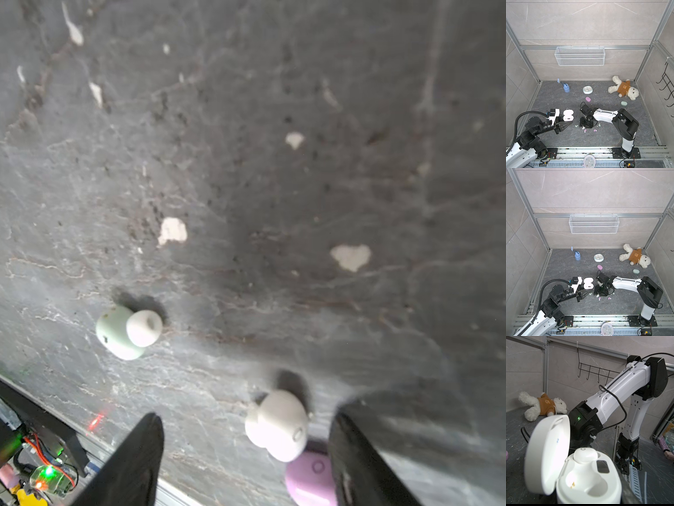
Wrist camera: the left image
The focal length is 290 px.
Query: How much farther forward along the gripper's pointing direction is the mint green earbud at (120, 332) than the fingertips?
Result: Approximately 0.024 m
